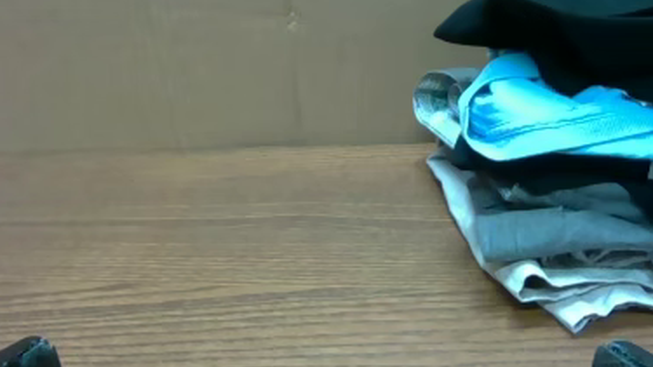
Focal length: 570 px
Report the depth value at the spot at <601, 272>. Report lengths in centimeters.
around 35.3 centimeters
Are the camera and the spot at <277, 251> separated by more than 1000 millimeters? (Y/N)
N
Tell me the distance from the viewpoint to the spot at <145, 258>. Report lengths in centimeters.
around 46.7 centimeters
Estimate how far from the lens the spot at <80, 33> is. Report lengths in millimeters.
around 612 millimeters
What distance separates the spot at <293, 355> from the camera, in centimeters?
around 35.7 centimeters
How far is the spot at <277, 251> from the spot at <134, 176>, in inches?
around 9.2 inches
